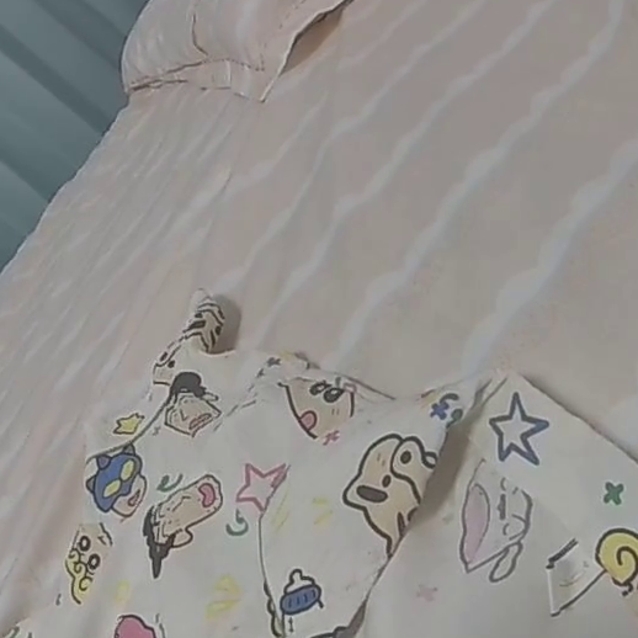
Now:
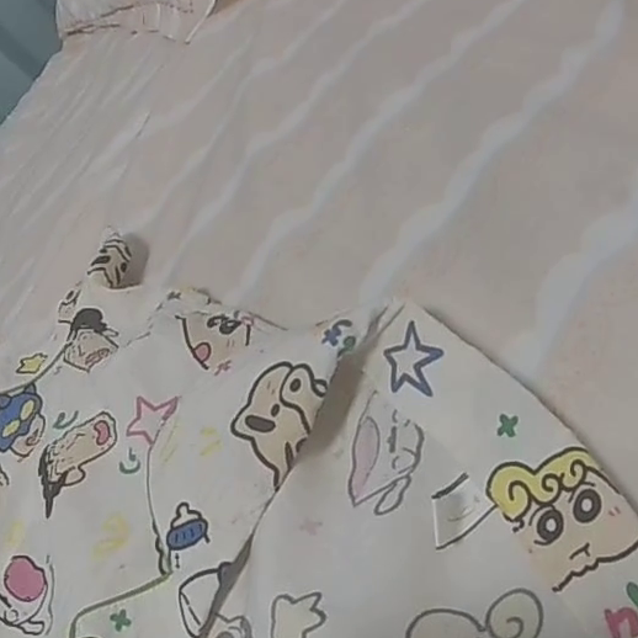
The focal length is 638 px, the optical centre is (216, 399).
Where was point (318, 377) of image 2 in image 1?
[428, 449]
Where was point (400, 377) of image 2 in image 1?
[507, 446]
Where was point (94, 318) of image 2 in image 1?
[193, 382]
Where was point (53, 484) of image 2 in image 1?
[160, 546]
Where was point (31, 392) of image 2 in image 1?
[130, 452]
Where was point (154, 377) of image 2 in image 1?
[261, 444]
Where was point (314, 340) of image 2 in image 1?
[422, 413]
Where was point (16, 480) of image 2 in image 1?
[120, 540]
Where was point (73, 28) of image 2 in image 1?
[139, 84]
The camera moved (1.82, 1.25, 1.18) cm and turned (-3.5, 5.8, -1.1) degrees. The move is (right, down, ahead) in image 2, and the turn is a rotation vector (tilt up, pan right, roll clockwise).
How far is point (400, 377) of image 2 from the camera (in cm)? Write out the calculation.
Match in image 1: (507, 446)
Lens distortion: too large to triangulate
Depth by eye: about 21.4 cm
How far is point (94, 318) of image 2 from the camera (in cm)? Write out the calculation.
Match in image 1: (193, 382)
Lens distortion: small
With the camera's turn undone = (193, 382) rotated by (3.5, -5.8, 1.1) degrees = (128, 341)
Disparity in x = 128 - 94 = 34 px
Pixels from centre = 128 - 216 = -88 px
Depth = (focal length * move right - pixels from centre * move ahead) / disparity = (638 * 1.82 - (-88) * 1.18) / 34 = (1161.16 - (-103.84)) / 34 = 1265 / 34 = 37.2 cm
